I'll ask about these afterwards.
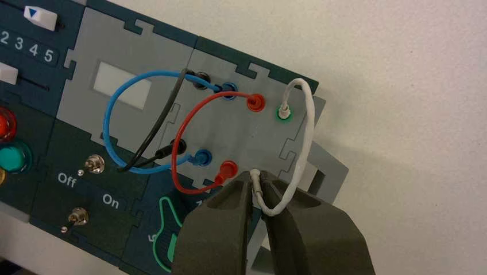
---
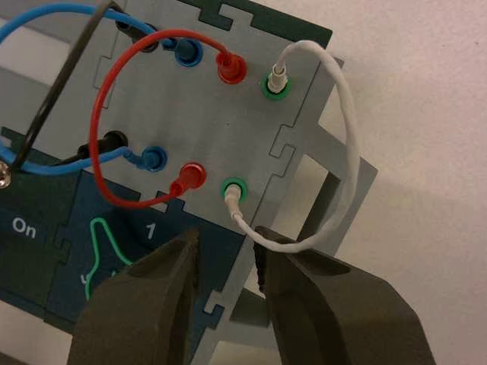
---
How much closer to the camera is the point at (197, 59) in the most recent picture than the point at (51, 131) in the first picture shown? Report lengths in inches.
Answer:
2.4 inches
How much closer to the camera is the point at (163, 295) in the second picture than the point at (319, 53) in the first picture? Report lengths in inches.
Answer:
7.3 inches
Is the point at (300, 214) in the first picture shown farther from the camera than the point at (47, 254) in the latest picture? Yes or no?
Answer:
No
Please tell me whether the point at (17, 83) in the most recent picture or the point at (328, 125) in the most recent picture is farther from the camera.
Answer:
The point at (328, 125) in the most recent picture
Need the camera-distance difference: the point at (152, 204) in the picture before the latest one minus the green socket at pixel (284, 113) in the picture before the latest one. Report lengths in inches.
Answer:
Approx. 1.2 inches
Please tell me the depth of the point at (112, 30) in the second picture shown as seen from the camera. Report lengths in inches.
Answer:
Approx. 6.3 inches
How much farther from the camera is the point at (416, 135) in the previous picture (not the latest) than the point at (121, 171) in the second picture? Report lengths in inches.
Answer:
3.3 inches
